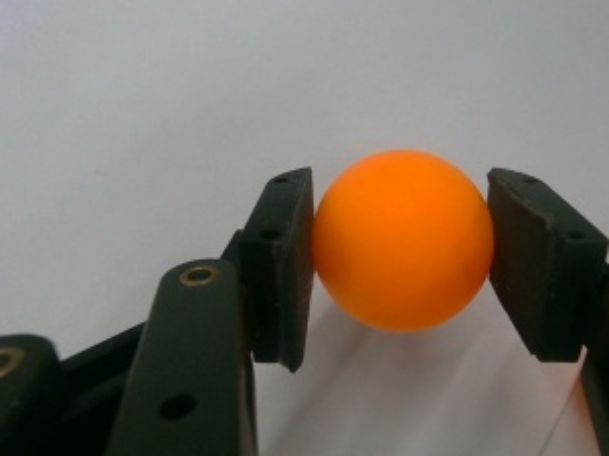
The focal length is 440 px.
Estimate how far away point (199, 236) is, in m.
0.138
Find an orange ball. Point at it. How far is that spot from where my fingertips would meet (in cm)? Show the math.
Where the fingertips would meet: at (391, 224), depth ≈ 10.8 cm
Orange ball: at (403, 234), depth ≈ 8.9 cm
Forward = object depth - fingertip depth = 8.9 - 10.8 = -1.9 cm
Right of the fingertips ≈ 0.2 cm
Down from the fingertips ≈ 0.3 cm
Total distance = √(forward² + right² + down²) = √((-1.9)² + 0.2² + 0.3²) = 1.9 cm
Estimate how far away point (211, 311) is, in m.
0.068
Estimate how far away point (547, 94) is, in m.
0.178
